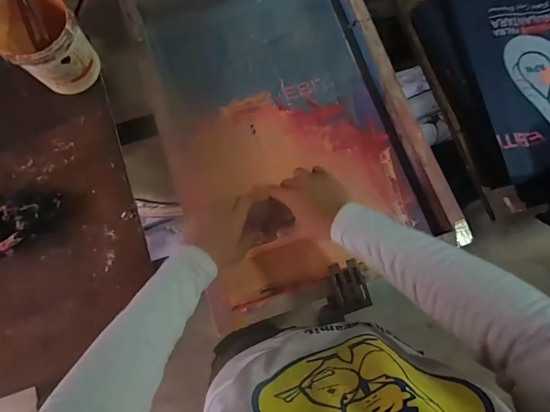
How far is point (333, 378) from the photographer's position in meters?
0.35

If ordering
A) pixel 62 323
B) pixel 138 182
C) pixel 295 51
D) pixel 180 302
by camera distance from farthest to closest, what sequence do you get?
1. pixel 138 182
2. pixel 295 51
3. pixel 62 323
4. pixel 180 302

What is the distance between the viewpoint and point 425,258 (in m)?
0.40

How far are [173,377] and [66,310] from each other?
3.442 ft

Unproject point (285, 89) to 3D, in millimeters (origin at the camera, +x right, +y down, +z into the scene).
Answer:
(21, -230, 677)

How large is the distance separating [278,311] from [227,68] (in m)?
0.46

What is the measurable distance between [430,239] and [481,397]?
0.555 feet

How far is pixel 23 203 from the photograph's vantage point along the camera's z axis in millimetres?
595

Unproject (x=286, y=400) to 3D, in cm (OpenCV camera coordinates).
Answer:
(1.1, 18.4, 32.6)

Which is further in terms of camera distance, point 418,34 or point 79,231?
point 418,34

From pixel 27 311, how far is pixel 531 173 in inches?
36.27

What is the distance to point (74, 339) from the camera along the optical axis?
1.841 ft

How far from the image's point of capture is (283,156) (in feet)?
2.15

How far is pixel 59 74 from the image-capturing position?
1.967 feet

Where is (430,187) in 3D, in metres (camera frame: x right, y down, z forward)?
(0.281, -0.034, 0.616)

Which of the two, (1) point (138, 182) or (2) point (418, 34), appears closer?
(2) point (418, 34)

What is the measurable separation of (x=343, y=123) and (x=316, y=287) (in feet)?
1.03

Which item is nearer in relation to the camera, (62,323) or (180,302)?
(180,302)

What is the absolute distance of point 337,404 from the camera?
0.992 ft

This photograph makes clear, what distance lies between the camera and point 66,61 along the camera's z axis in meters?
0.59

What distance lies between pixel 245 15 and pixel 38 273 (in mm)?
613

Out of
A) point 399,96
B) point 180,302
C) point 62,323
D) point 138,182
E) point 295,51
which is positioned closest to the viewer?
point 180,302

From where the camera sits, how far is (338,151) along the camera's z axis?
25.80 inches
